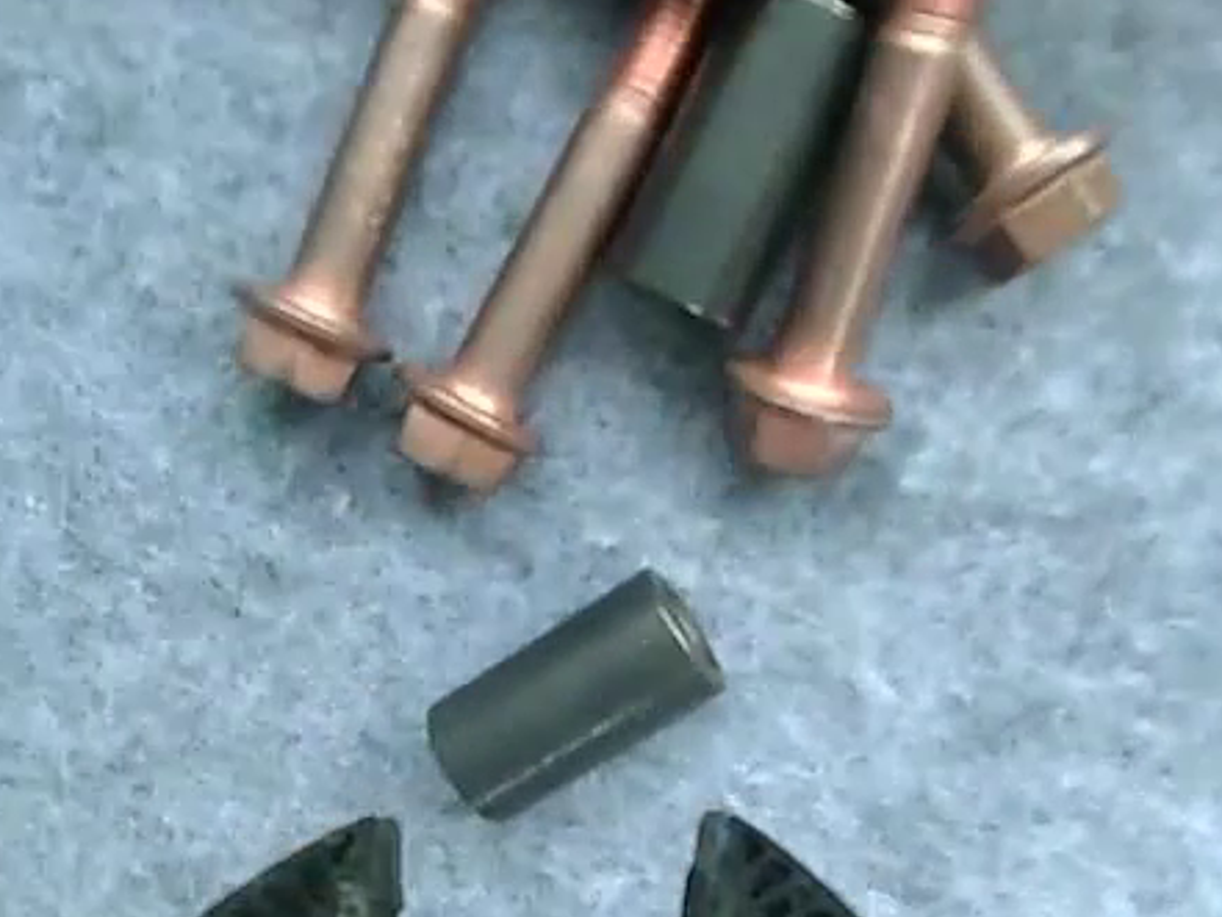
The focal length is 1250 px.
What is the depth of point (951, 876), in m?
0.16
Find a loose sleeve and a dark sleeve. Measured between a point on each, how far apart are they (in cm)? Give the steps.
Loose sleeve: at (577, 691), depth ≈ 15.0 cm
Dark sleeve: at (744, 156), depth ≈ 13.2 cm
Difference across the image ≈ 6.0 cm
Depth difference = 15.0 − 13.2 = 1.8 cm
Distance = √(difference across the image² + depth difference²) = √(6.0² + 1.8²) = 6.3 cm
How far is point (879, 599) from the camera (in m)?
0.15
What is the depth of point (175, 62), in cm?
15.3
